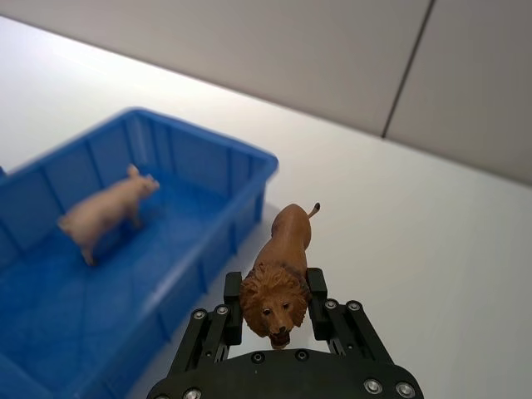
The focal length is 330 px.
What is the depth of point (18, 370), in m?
0.159
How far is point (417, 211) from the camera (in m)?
0.370
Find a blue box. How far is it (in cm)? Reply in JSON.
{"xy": [225, 159], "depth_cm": 32.5}
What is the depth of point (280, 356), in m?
0.111
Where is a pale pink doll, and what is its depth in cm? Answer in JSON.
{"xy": [106, 213], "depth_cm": 27.1}
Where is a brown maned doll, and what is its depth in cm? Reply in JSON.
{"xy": [280, 269], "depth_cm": 15.8}
